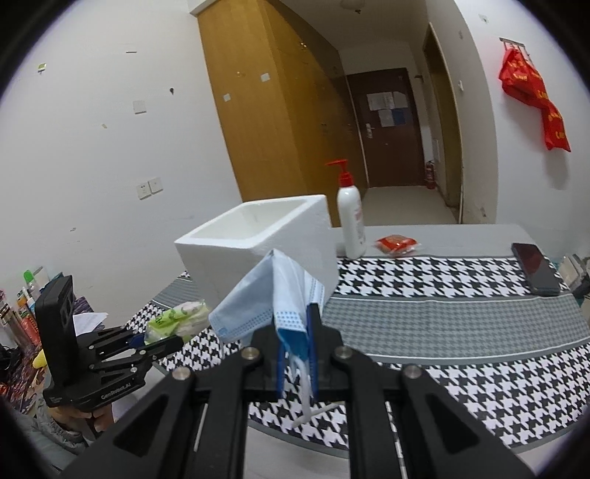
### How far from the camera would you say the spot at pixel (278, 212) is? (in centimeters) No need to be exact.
38

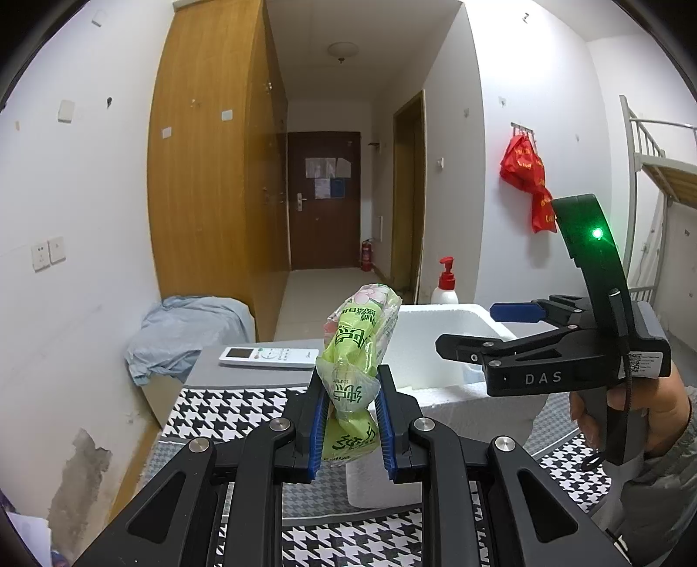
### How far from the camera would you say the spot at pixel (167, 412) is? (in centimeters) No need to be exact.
100

